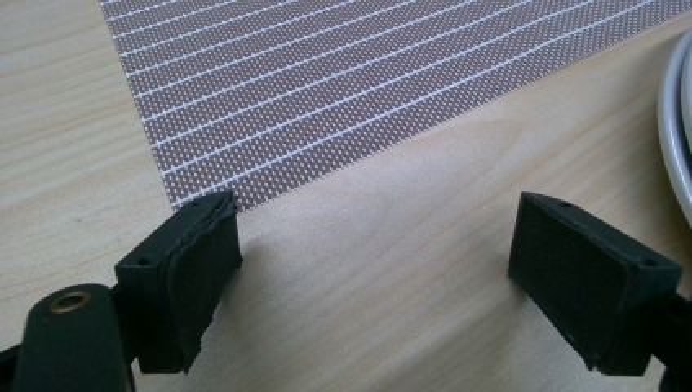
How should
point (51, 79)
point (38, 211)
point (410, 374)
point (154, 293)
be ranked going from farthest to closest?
point (51, 79) → point (38, 211) → point (410, 374) → point (154, 293)

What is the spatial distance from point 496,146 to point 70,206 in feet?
0.464

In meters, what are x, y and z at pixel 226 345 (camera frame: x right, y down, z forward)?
(-0.032, 0.039, 0.093)

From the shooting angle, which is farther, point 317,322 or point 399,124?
point 399,124

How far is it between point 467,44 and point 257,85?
0.287ft

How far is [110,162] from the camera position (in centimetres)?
11.9

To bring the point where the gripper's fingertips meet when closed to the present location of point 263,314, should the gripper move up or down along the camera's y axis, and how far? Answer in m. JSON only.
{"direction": "down", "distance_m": 0.025}

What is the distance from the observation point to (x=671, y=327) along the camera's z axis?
5.7cm

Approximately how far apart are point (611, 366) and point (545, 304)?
0.017 metres

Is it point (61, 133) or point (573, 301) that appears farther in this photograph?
point (61, 133)

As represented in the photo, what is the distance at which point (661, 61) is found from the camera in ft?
0.464

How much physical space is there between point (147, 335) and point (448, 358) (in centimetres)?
7.0

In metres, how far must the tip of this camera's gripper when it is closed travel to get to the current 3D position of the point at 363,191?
0.010

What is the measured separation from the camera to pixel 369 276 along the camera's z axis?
0.332 ft

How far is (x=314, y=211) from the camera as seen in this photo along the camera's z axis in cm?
11.1

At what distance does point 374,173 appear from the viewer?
0.117m

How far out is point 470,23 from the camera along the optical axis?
152mm

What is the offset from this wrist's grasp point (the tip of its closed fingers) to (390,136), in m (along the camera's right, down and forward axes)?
(0.006, -0.028, 0.011)

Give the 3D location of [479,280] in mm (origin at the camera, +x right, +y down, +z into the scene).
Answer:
(38, 24, 100)

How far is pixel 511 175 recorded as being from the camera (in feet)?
0.382

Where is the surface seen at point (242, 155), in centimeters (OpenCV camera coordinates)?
(-3.5, -1.4, 12.0)

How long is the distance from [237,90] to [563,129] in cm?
12.0

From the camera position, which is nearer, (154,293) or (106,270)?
(154,293)

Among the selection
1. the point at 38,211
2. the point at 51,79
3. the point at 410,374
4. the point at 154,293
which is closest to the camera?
the point at 154,293

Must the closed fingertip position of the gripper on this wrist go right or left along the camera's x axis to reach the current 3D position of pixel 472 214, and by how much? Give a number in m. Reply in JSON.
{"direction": "right", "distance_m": 0.030}

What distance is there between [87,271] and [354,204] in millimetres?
81

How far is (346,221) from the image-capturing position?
109 millimetres
